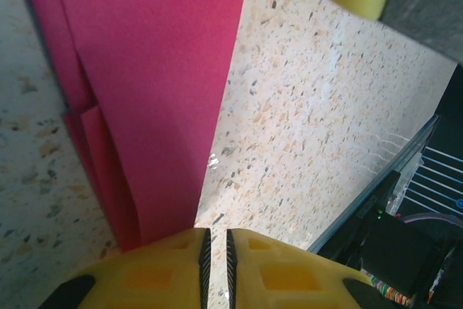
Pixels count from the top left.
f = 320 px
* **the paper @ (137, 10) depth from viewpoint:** 55 millimeters
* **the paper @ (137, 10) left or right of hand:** left
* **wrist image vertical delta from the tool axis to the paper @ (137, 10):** up: 66 millimeters
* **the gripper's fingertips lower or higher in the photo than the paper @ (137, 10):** lower
